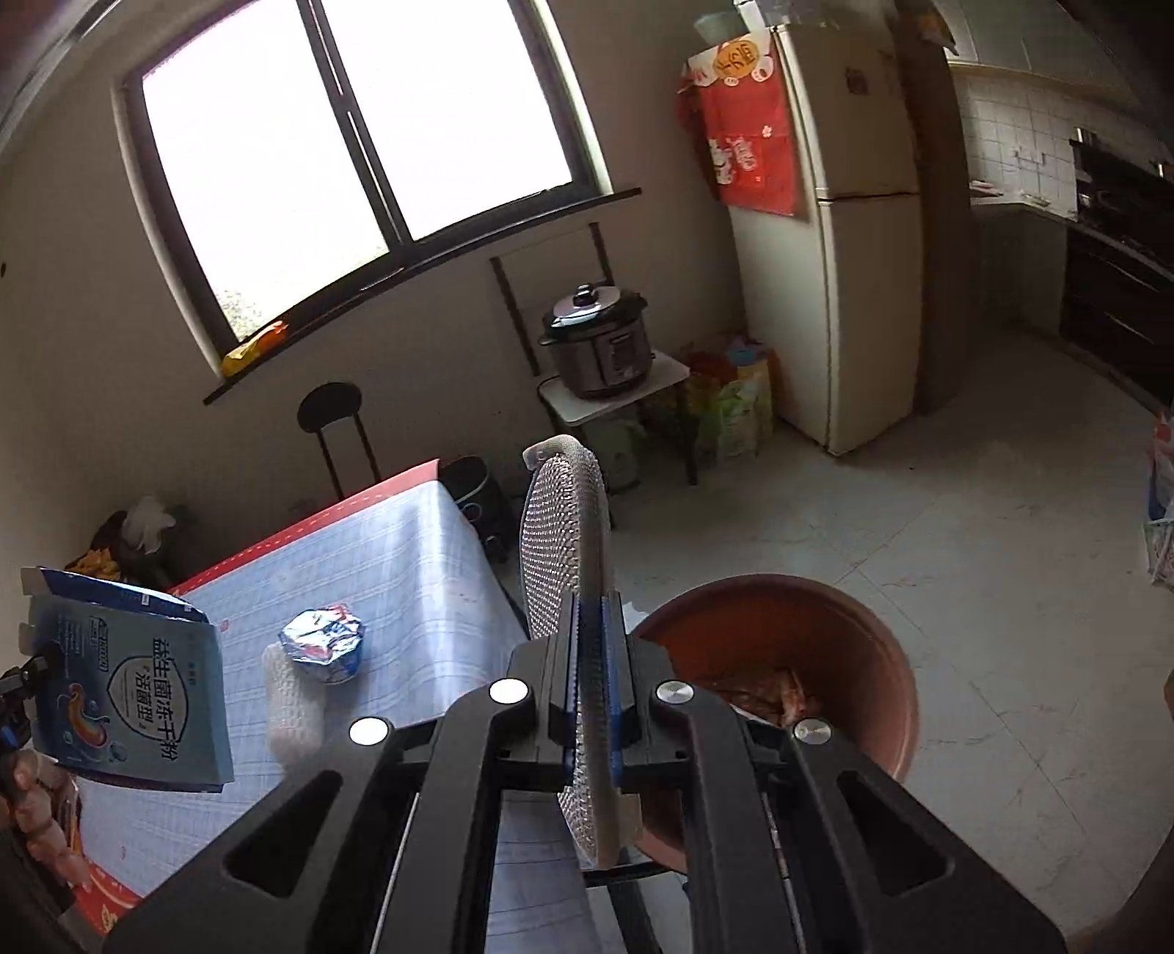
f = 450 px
Q1. narrower than 100mm, the pressure cooker?
A1. no

Q2. Could you figure out which of the black stool and the fridge is farther away?
A2. the black stool

Q3. Camera-wise, the brown round bin or the pressure cooker, which is closer?
A3. the brown round bin

